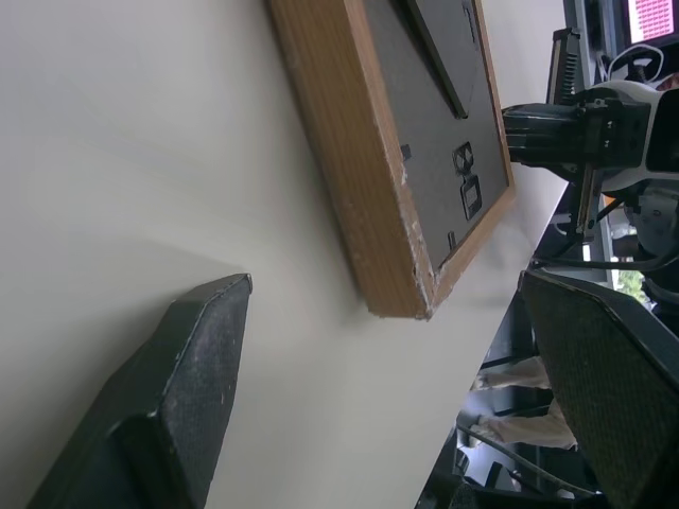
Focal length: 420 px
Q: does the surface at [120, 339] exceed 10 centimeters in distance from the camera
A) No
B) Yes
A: A) No
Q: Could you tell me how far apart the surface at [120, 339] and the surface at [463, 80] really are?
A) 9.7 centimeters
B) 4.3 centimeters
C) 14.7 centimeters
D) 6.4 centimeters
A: C) 14.7 centimeters
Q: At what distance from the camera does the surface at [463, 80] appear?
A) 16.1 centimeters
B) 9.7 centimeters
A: A) 16.1 centimeters
